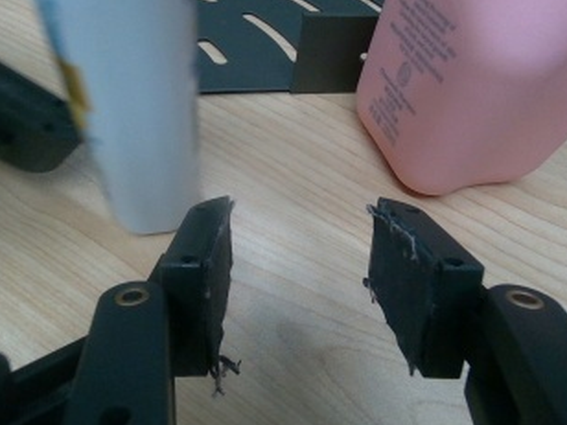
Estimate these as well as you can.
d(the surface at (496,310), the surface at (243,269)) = 3 inches.
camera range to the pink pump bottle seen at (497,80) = 5 inches.
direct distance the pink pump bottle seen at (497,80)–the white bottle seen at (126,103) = 4 inches.
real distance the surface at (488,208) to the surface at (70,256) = 6 inches.
